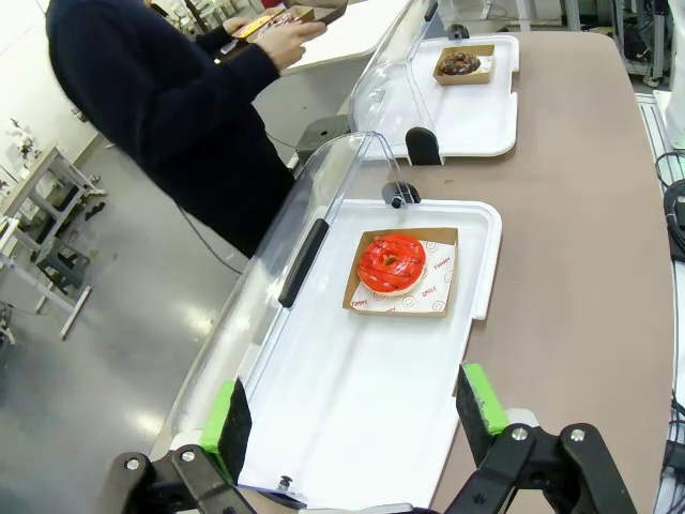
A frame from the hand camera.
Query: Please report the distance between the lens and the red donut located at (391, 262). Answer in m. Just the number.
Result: 0.521
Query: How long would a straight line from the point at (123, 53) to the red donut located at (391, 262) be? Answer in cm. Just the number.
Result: 51.2
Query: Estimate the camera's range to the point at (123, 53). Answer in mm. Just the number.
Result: 461
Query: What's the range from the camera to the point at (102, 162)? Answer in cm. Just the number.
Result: 430.2
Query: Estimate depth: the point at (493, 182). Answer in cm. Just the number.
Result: 57.2
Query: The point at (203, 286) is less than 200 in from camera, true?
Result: Yes
